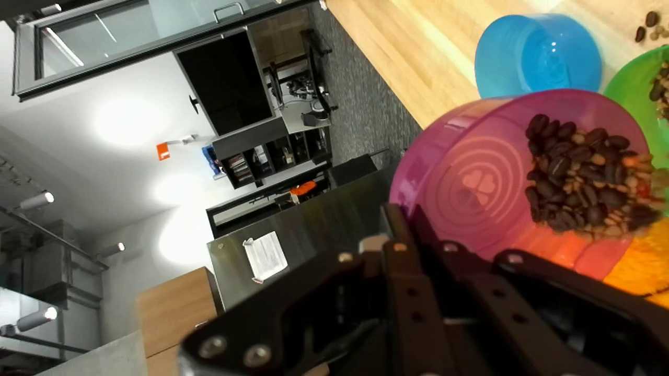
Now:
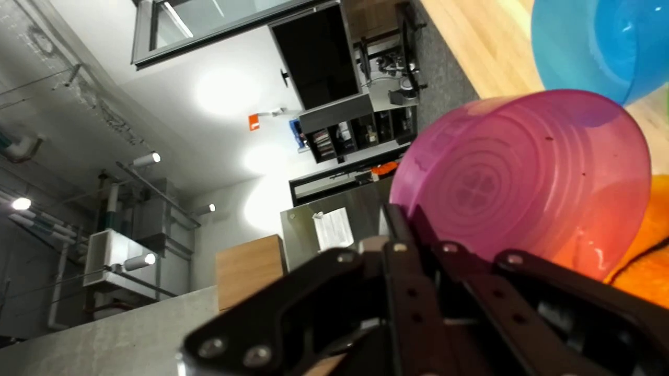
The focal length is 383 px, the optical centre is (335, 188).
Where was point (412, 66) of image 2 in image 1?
[321, 89]
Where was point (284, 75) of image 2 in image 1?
[193, 101]
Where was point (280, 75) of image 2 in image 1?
[189, 102]
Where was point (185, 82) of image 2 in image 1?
[79, 112]
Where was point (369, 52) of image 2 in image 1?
[279, 77]
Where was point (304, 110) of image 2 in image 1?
[217, 136]
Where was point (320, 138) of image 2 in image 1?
[236, 163]
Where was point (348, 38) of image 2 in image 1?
[257, 64]
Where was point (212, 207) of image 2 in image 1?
[121, 245]
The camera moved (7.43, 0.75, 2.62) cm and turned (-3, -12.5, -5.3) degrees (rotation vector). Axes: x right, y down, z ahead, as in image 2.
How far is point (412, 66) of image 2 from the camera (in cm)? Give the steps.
Same point in image 1: (321, 89)
Lens distortion: small
Corrected for the turn = (321, 89) rotated by (3, 12.5, 5.3) degrees = (416, 68)
Parallax in x = 416 - 412 = 4 px, too small to triangulate
Depth by eye ≈ 497.9 cm
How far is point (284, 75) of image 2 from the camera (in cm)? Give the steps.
Same point in image 1: (193, 101)
Lens distortion: small
Corrected for the turn = (193, 101) rotated by (3, 12.5, 5.3) degrees = (290, 76)
Parallax in x = 290 - 284 = 6 px, too small to triangulate
Depth by eye ≈ 442.9 cm
